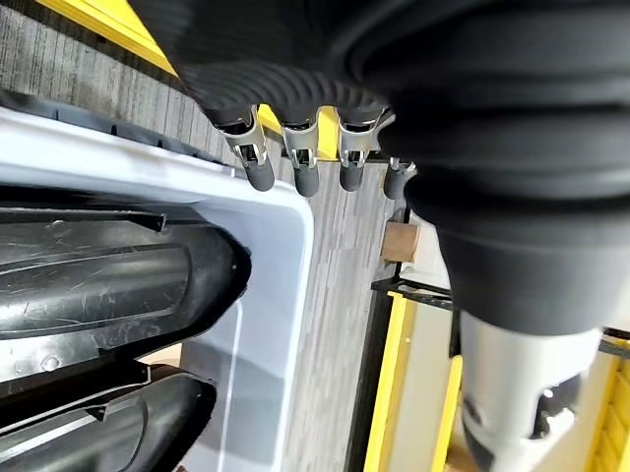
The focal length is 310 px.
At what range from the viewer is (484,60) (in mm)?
43

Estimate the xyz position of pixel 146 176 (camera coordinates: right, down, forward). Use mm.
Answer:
(-111, -49, 195)

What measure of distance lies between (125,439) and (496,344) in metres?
0.396

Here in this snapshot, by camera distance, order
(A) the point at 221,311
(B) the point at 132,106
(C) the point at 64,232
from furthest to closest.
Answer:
(B) the point at 132,106, (A) the point at 221,311, (C) the point at 64,232

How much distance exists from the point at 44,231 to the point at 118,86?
470 millimetres

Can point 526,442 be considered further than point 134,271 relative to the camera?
No

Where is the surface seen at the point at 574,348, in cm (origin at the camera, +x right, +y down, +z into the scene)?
(4.6, 1.7, 5.7)

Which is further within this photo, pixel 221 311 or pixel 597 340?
pixel 221 311

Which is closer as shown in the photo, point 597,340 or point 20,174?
point 597,340

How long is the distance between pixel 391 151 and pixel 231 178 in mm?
211

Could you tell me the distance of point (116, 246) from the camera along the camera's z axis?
28.9 cm

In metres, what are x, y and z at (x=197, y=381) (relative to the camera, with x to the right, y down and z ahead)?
(-0.154, 0.158, 0.383)

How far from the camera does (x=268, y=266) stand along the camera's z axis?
0.426 m

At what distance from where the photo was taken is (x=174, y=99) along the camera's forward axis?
660mm

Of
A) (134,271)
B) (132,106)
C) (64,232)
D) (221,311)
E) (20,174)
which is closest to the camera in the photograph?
(20,174)

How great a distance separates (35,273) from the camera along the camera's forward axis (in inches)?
9.50

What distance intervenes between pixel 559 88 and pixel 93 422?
1.239ft

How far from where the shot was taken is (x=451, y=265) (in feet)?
0.215

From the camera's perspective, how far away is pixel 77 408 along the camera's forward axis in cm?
25.2

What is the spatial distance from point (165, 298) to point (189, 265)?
44 millimetres

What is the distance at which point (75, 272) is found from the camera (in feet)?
0.871

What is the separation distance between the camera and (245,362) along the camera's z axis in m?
0.445

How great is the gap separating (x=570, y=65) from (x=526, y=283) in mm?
33
